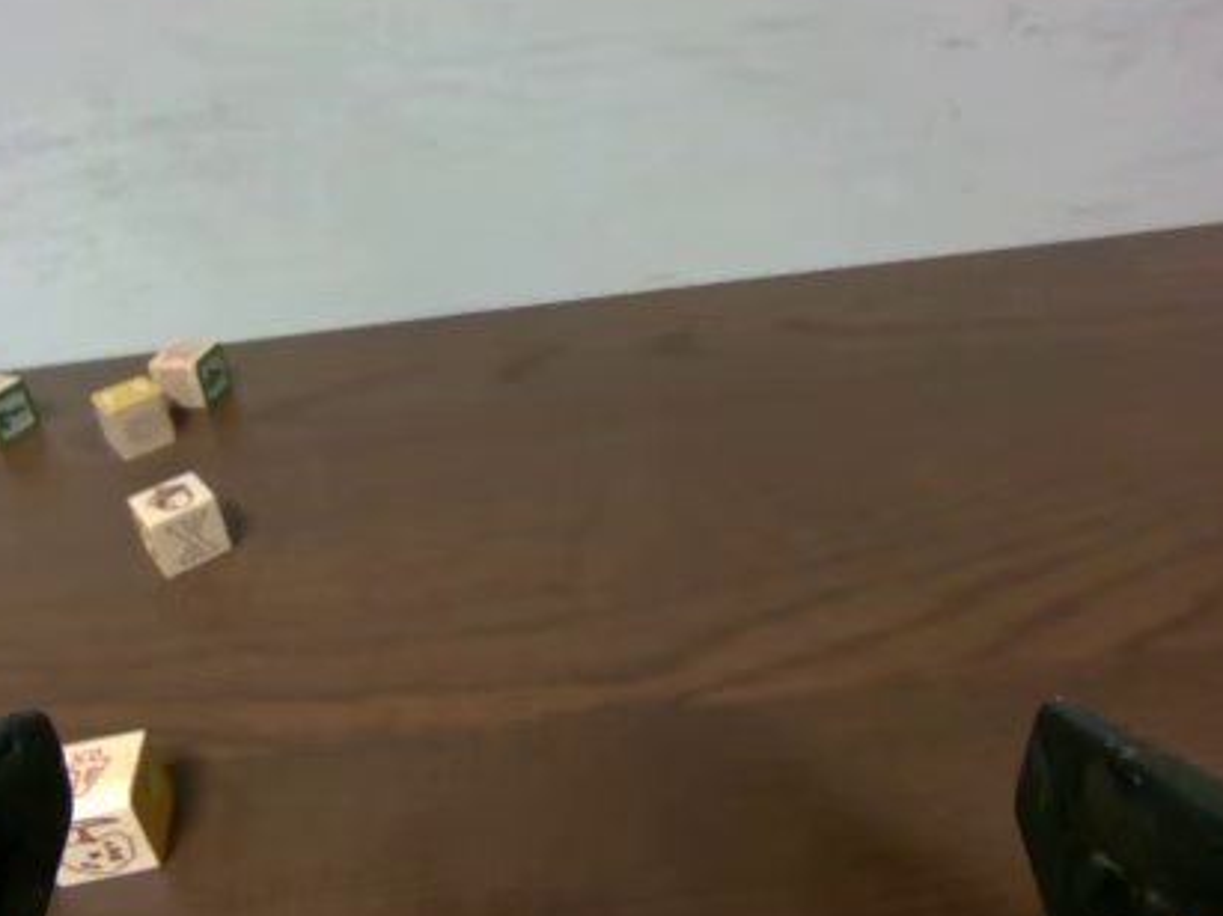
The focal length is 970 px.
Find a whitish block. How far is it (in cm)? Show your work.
Position in the image: (180, 513)
Opposite edges: (164, 482), (198, 564)
Span in pixels = √((198 - 164)² + (564 - 482)²) = 89 px
True span ≈ 3.9 cm
Distance from the camera = focal length · true span / span in pixels = 970 · 3.9 / 89 = 42.5 cm
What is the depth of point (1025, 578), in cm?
35.3
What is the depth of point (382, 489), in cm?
45.5
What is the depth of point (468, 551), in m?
0.406
